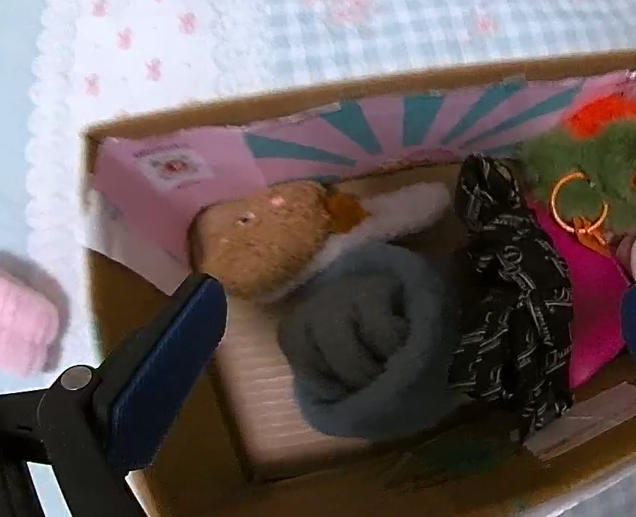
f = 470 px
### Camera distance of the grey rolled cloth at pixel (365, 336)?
0.148 m

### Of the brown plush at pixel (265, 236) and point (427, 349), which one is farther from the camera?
the brown plush at pixel (265, 236)

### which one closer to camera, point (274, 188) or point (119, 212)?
point (119, 212)

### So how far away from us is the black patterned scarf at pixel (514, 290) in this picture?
0.139 m

